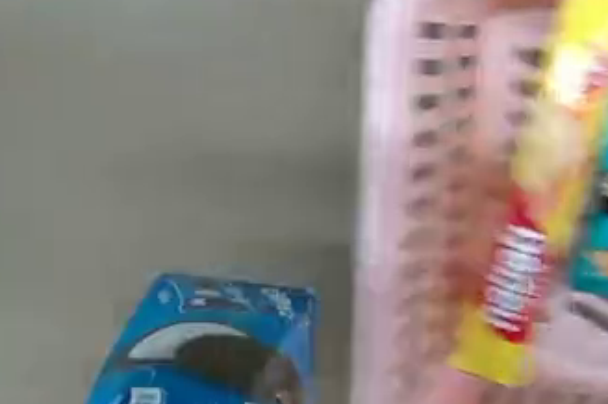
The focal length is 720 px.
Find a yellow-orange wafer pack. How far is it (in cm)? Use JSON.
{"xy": [599, 17], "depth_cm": 30.9}
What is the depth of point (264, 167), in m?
0.507
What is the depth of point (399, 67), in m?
0.307
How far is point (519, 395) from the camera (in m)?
0.427
